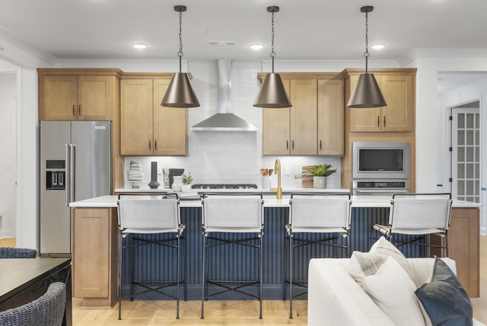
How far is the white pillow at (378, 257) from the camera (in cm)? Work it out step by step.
Endpoints: (347, 267), (413, 268)
Real size ≈ 30.3 cm
Size in the image = √((413 - 347)² + (268 - 267)²) = 66 px
Focal length ≈ 430 px
Distance = focal length · real size / size in the image = 430 · 30.3 / 66 = 197.4 cm
